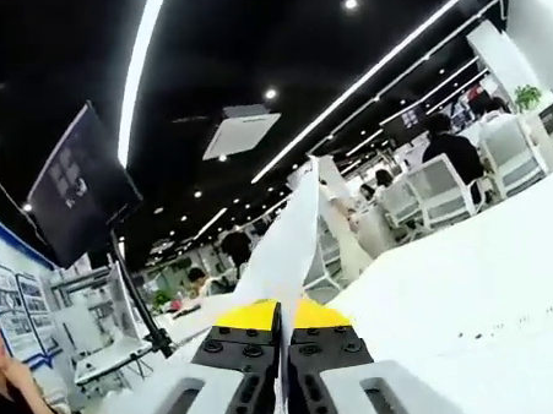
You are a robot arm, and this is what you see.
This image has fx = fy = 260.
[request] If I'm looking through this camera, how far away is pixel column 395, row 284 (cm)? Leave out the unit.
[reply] 62.9
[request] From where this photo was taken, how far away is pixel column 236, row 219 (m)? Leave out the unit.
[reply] 5.581
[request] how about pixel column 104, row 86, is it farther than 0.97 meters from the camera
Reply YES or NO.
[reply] YES
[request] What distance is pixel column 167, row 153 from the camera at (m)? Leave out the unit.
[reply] 3.603
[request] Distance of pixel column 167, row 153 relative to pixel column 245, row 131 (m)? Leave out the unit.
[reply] 1.265
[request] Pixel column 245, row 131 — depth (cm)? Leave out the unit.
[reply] 345.0
